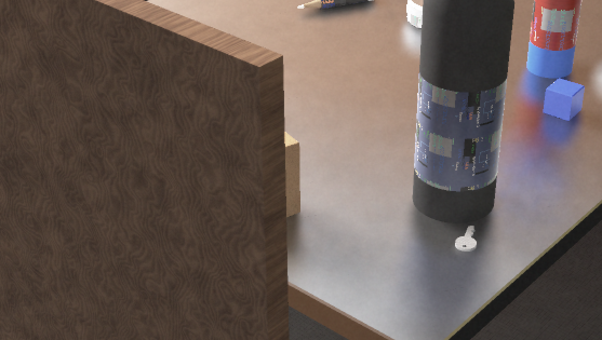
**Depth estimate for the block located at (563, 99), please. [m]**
1.273

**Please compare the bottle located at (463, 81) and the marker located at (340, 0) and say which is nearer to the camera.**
bottle

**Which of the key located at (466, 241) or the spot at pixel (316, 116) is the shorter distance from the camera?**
key located at (466, 241)

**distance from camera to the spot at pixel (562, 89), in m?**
1.280

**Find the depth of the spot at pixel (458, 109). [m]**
1.033

